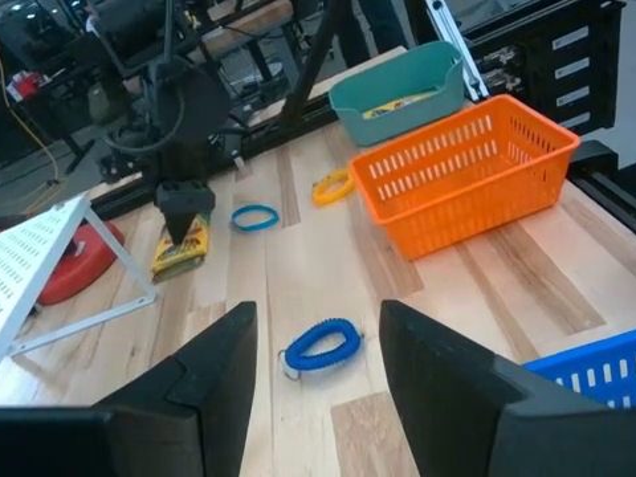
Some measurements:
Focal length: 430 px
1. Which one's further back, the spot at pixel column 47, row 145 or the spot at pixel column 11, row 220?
spot at pixel column 47, row 145
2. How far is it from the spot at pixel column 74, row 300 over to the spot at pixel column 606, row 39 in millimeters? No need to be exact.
784
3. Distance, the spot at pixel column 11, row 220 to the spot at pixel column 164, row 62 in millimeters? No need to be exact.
328
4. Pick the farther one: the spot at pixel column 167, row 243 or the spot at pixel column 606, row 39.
spot at pixel column 606, row 39
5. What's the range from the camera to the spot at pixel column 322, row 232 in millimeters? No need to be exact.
442
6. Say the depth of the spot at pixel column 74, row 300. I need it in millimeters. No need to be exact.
527
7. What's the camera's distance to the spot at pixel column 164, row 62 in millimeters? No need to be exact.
357
